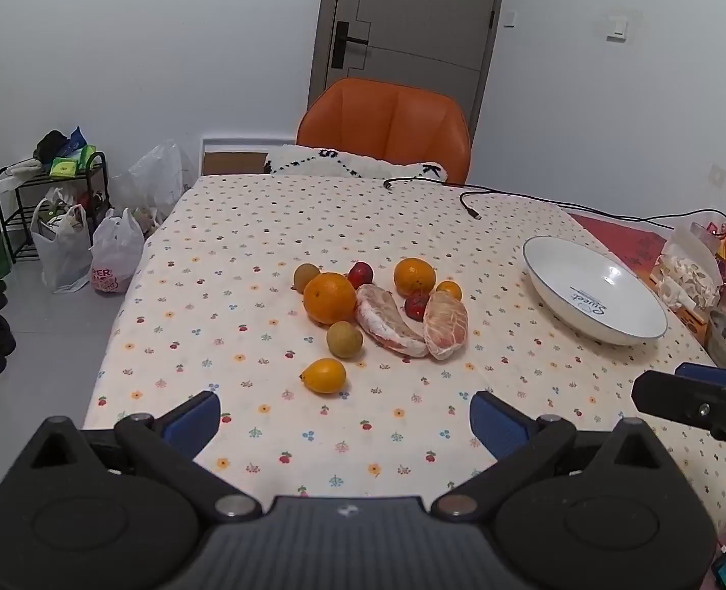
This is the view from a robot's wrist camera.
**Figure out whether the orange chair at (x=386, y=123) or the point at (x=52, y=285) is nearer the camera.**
orange chair at (x=386, y=123)

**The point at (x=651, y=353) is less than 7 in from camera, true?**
No.

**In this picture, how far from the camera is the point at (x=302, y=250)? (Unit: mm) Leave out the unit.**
406

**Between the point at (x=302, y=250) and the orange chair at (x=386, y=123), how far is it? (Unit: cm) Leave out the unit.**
77.4

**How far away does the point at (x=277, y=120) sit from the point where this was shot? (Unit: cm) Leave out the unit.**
164.1

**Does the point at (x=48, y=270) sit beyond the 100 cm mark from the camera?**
Yes.

